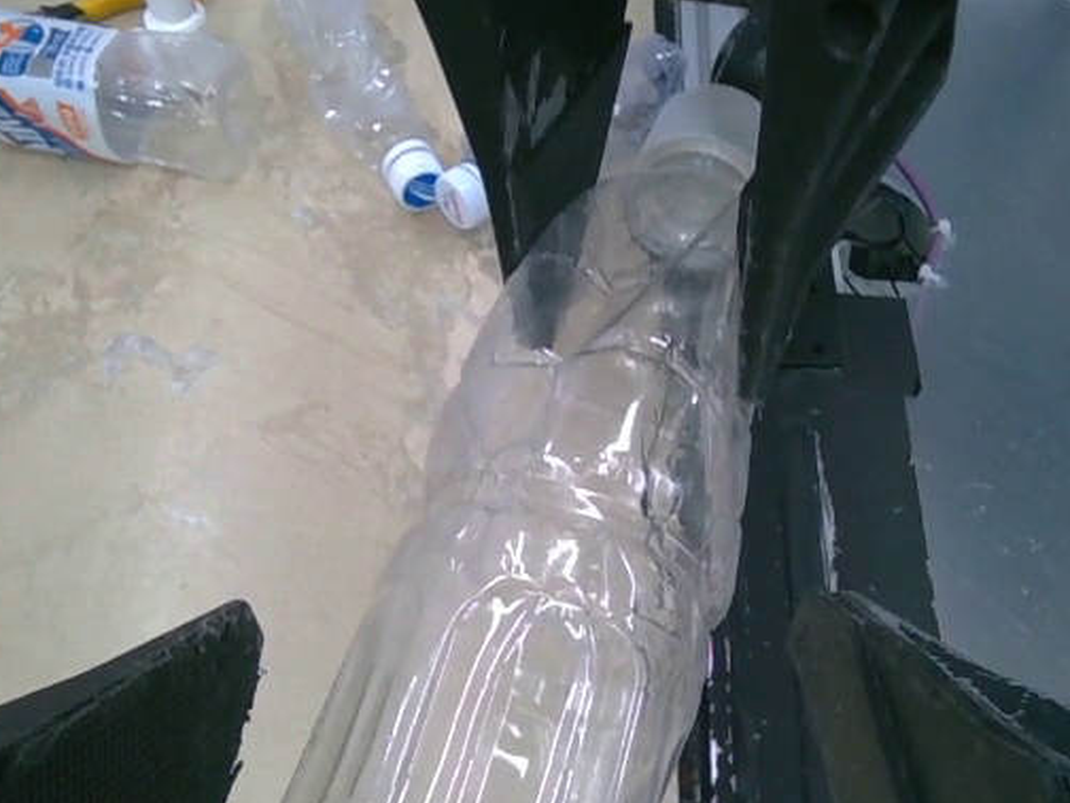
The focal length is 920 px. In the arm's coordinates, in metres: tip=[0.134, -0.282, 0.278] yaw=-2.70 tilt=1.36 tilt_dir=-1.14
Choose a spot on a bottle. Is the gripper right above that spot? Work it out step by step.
Bottle: pixel (572, 521)
Spot straight below the gripper: (544, 612)
Offset right in the picture ≈ 0.004 m
Offset up in the picture ≈ 0.006 m
Picture right, in the arm's axes = (cos(yaw), sin(yaw)) = (cos(-2.70), sin(-2.70)) = (-0.904, -0.427)
Picture up, in the arm's axes = (-sin(yaw), cos(yaw)) = (0.427, -0.904)
Move = offset right × picture right + offset up × picture up = 0.004 × (-0.904, -0.427) + 0.006 × (0.427, -0.904) = (-0.001, -0.007) m
New position = tip + move = (0.134, -0.282) + (-0.001, -0.007) = (0.133, -0.289) m
Length of the move = √((-0.001)² + (-0.007)²) = 0.007 m
Lined up (within 0.02 m)? 0.007 < 0.02, so yes
